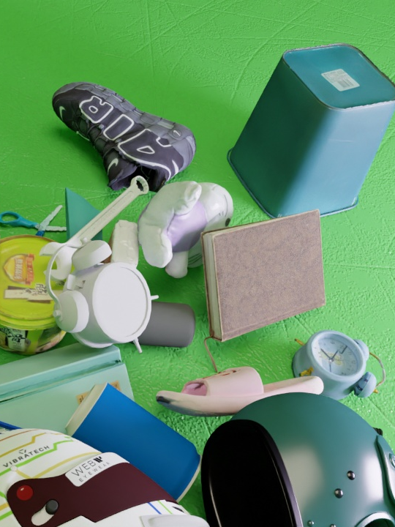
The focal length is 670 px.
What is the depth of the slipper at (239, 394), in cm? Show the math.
Edge pixels: (172, 410), (317, 376)
Actual span across the view ~ 18.4 cm
Apparent span = sqrt((317 - 172)**2 + (410 - 376)**2) = 149 px
Distance from the camera = focal length * actual span / apparent span = 670 * 18.4 / 149 = 82.7 cm
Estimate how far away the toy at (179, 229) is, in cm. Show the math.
Edge pixels: (213, 183), (153, 266)
Actual span across the view ~ 14.1 cm
Apparent span = sqrt((213 - 153)**2 + (266 - 183)**2) = 102 px
Distance from the camera = focal length * actual span / apparent span = 670 * 14.1 / 102 = 92.6 cm
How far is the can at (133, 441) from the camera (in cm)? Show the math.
Edge pixels: (79, 403), (196, 474)
Actual span across the view ~ 15.5 cm
Apparent span = sqrt((196 - 79)**2 + (474 - 403)**2) = 137 px
Distance from the camera = focal length * actual span / apparent span = 670 * 15.5 / 137 = 75.8 cm
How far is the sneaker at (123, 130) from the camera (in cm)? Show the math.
Edge pixels: (52, 97), (188, 165)
Actual span across the view ~ 24.6 cm
Apparent span = sqrt((188 - 52)**2 + (165 - 97)**2) = 152 px
Distance from the camera = focal length * actual span / apparent span = 670 * 24.6 / 152 = 108.4 cm
